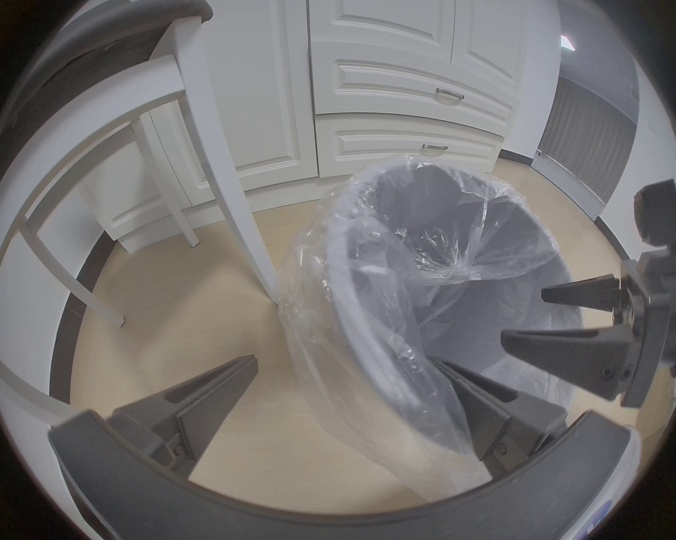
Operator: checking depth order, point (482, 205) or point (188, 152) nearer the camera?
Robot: point (482, 205)
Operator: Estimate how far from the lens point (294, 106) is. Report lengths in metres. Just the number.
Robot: 0.341
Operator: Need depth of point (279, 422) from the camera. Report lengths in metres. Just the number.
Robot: 0.224
